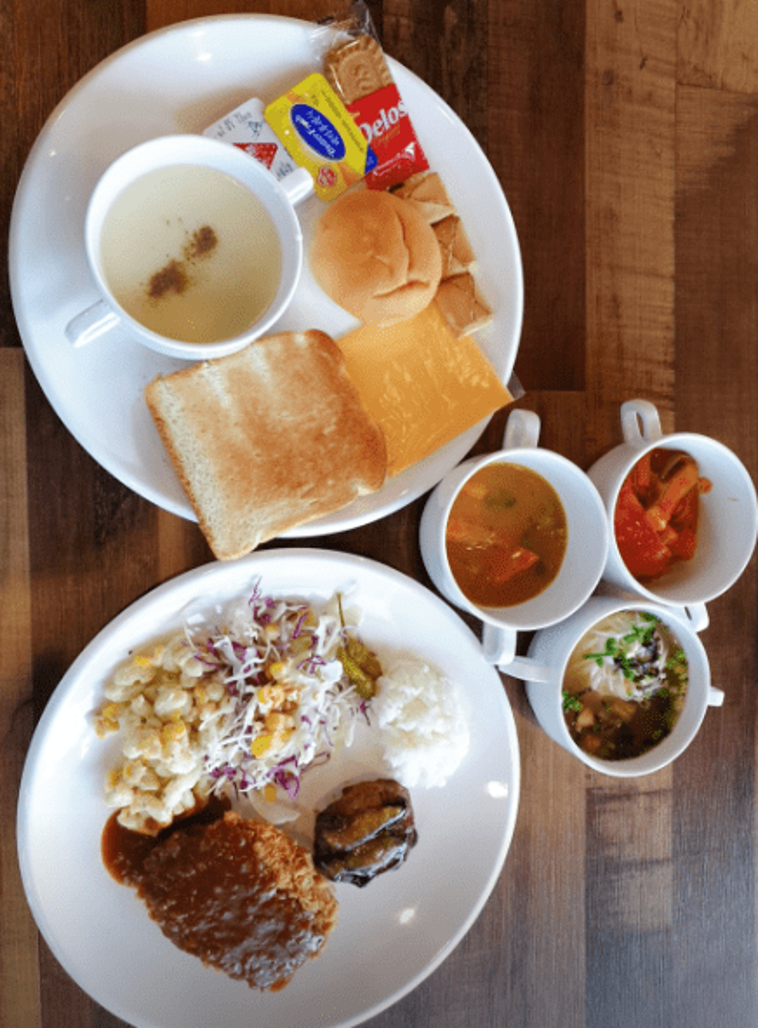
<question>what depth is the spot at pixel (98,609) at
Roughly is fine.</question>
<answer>25 in</answer>
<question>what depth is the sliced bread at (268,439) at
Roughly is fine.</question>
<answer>24 in</answer>
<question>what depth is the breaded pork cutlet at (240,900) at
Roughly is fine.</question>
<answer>25 in</answer>
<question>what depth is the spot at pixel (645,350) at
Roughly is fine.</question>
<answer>28 in</answer>
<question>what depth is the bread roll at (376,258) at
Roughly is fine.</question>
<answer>23 in</answer>
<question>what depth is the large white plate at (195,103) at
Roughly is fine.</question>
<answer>23 in</answer>
